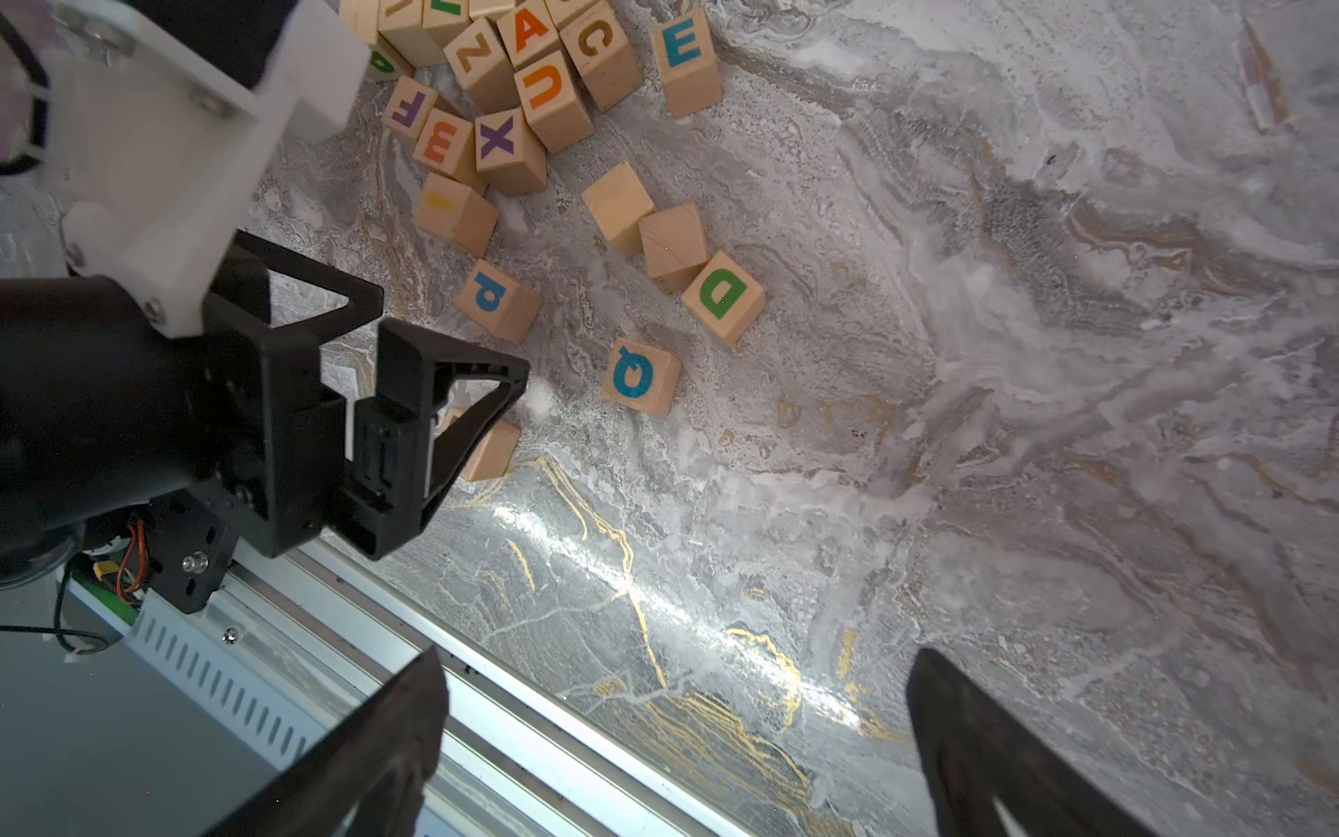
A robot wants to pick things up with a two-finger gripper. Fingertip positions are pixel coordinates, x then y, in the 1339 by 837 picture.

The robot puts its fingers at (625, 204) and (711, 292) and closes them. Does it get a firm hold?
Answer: No

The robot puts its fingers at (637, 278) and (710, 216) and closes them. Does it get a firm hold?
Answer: Yes

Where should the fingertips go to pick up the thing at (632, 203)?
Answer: [[642, 305], [718, 210]]

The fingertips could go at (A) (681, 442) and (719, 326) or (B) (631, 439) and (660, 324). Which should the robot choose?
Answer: B

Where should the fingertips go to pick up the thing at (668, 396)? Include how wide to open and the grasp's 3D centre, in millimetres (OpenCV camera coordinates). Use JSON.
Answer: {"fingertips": [[604, 367], [693, 396]], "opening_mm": 52, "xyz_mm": [-12, -14, 253]}

